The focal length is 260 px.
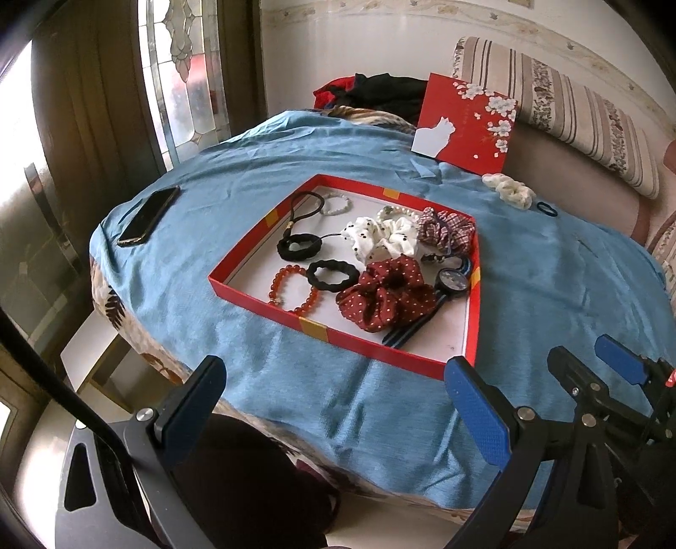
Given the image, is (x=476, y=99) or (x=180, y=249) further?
(x=476, y=99)

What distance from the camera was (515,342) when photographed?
0.756 ft

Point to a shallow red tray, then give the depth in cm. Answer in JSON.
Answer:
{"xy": [338, 338], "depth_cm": 21.8}

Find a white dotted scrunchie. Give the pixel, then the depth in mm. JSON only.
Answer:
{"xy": [380, 239], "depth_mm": 288}

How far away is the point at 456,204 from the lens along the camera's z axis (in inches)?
16.27

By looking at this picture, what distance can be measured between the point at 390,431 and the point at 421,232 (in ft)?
0.777

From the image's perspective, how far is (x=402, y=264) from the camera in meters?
0.248

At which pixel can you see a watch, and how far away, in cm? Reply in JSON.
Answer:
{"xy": [452, 281], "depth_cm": 27.1}

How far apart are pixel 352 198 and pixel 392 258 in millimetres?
166

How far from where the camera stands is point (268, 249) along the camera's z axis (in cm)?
30.8

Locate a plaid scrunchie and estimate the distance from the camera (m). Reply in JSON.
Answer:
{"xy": [446, 230], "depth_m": 0.304}

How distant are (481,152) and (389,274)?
0.511 metres

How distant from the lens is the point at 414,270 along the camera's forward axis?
0.241m

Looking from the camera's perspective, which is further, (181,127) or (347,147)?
(181,127)

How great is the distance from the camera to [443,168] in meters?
0.519

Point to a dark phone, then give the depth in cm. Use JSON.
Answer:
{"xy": [148, 216], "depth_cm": 37.1}

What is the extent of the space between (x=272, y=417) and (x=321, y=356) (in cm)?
7.2

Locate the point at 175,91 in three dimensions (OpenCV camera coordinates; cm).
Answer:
(-60.9, -72.5, 63.4)

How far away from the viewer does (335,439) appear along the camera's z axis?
188mm

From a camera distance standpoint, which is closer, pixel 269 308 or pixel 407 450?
pixel 407 450

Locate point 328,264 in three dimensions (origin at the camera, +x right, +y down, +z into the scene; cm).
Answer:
(-0.8, -2.0, 28.2)

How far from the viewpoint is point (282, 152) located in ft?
1.834

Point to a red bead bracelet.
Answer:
(292, 289)
